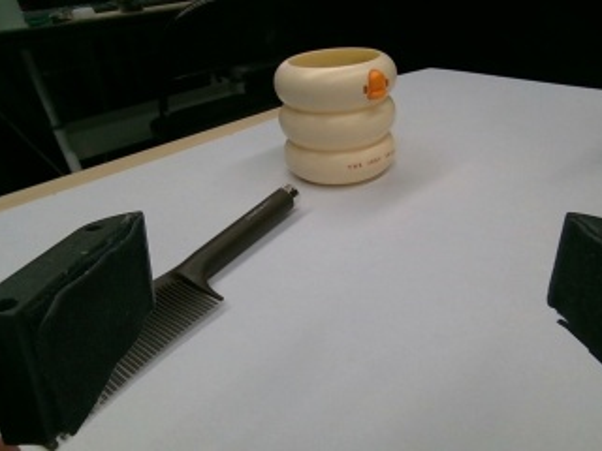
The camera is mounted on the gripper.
Estimate the camera's range to pixel <44, 418>. Answer: 6.3 centimetres.
how far the comb located at <205, 273> from the cup located at <339, 115> Answer: 15.9 centimetres.
How much distance separates the camera from the cup located at <339, 115>? Answer: 32.1 centimetres.
